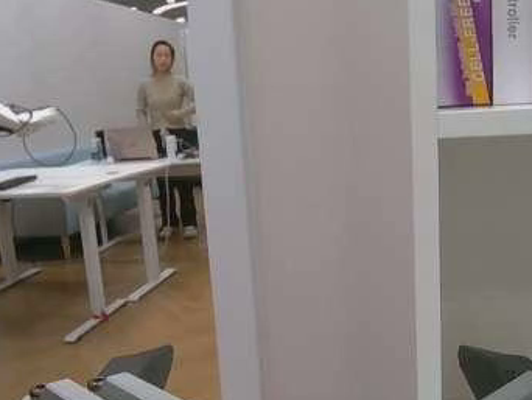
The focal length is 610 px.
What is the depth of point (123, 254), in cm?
438.4
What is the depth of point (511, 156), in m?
0.643
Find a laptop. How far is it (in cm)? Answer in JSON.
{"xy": [125, 142], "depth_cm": 419.0}
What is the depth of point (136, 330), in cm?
298.2
